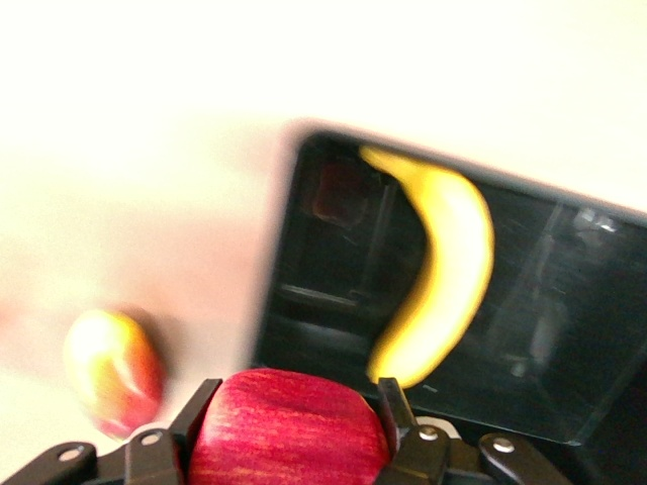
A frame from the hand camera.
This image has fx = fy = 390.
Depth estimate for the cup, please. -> No cup visible
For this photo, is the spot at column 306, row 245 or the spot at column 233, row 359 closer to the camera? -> The spot at column 306, row 245
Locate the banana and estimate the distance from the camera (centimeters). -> column 446, row 263, 26.5 centimetres
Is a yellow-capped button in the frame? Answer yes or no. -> No
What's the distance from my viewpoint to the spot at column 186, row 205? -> 29.6 centimetres
